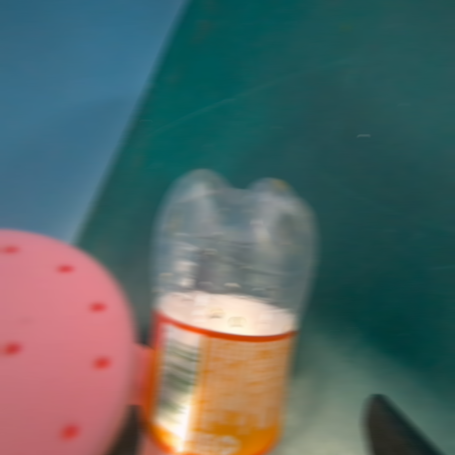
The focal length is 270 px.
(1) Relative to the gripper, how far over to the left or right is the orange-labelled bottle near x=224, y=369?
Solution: Left: 7 millimetres.
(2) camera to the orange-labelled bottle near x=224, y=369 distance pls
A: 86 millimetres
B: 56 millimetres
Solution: A: 86 millimetres
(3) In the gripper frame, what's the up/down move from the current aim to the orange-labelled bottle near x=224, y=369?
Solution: Up: 18 millimetres.
